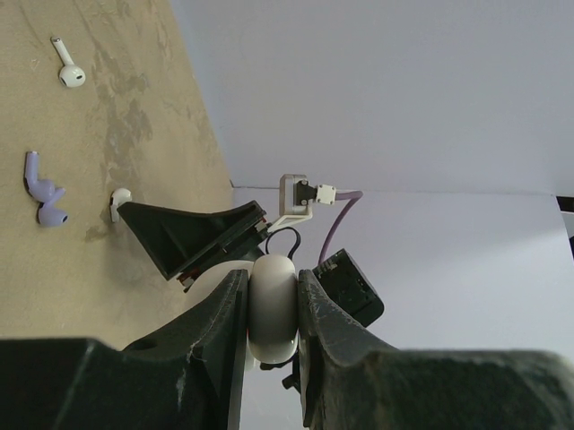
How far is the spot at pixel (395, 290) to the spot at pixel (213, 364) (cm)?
88 cm
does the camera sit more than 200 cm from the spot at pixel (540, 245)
no
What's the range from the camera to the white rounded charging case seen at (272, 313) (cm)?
13 cm
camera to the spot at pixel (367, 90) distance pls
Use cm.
63 cm
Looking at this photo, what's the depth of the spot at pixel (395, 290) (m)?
0.88 m
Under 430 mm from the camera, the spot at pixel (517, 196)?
no
